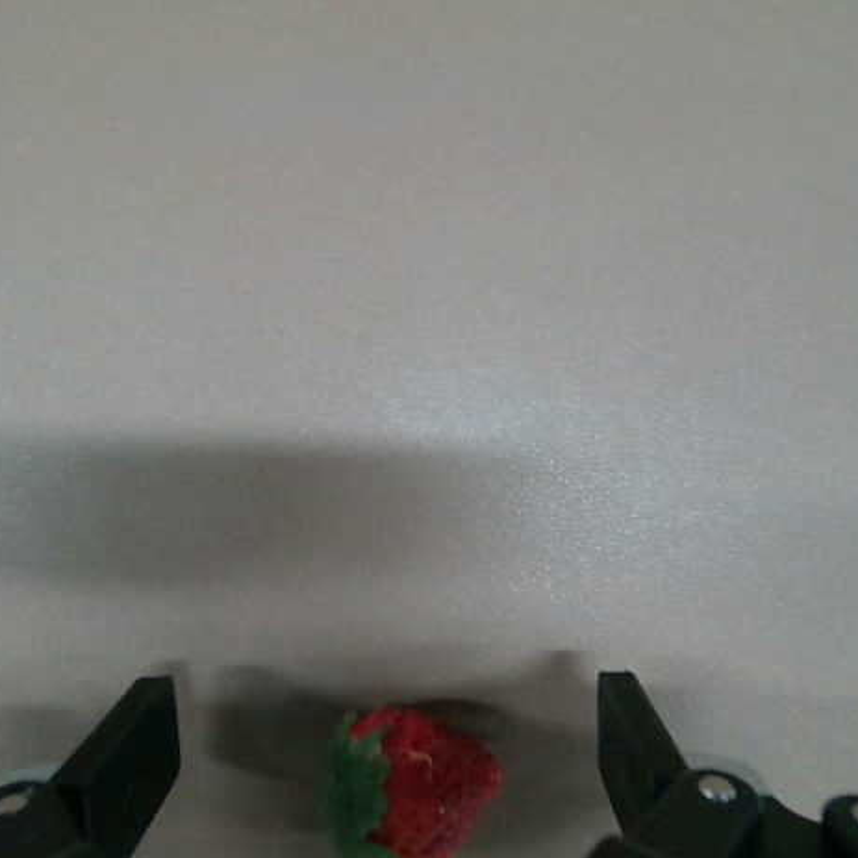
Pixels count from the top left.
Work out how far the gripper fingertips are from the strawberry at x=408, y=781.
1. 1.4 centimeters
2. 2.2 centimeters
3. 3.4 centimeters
3. 3.4 centimeters
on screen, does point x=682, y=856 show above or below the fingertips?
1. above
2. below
2. below
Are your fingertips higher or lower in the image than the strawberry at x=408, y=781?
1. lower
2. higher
2. higher
